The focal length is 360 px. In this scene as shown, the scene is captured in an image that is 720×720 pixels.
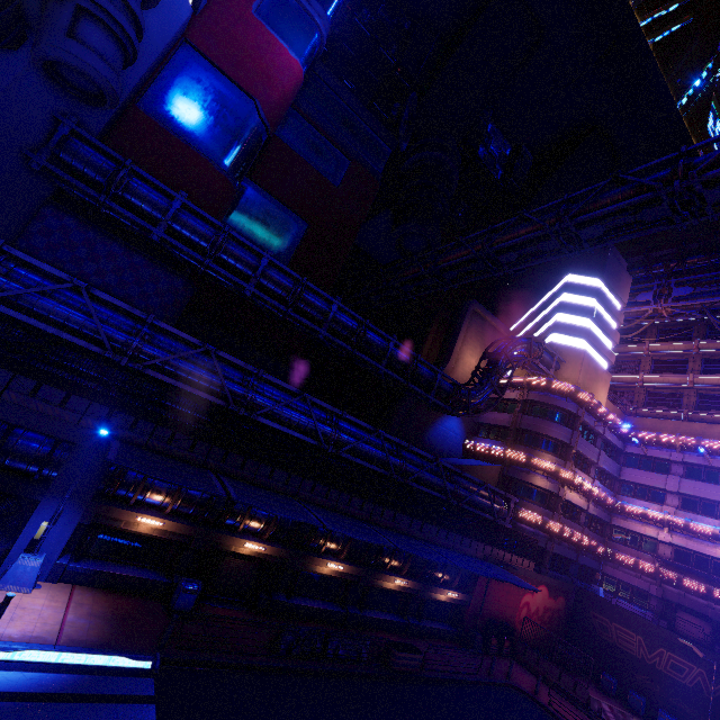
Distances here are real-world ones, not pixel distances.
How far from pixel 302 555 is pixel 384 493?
5.85 meters

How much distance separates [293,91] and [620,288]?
39.2m

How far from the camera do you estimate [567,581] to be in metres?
32.5

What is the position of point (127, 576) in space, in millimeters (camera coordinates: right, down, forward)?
(-9770, 9108, 15141)

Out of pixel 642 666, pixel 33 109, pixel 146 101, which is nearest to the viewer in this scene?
pixel 33 109

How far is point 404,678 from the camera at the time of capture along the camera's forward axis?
58.5 feet

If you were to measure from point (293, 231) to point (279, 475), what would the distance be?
22.2 m

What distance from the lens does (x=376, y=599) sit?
22.5m

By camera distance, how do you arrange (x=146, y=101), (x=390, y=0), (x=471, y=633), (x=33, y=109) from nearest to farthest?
(x=33, y=109) → (x=146, y=101) → (x=471, y=633) → (x=390, y=0)

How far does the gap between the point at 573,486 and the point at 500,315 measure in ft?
68.9

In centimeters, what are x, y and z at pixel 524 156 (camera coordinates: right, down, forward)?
(2984, -3677, 6519)

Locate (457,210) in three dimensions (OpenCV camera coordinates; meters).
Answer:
(17.14, -26.25, 63.41)

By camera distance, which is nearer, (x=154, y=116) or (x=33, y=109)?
(x=33, y=109)

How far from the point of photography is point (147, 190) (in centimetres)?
1775

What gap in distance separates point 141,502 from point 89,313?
8.41m

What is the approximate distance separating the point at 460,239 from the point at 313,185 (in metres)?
15.6

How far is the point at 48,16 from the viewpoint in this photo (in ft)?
40.1

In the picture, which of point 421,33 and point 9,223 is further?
point 421,33

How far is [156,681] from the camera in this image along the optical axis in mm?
11570

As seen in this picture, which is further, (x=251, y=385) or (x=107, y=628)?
(x=251, y=385)

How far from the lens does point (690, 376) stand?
4303 centimetres

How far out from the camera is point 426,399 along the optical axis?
2691 centimetres

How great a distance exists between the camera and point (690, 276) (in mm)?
44344
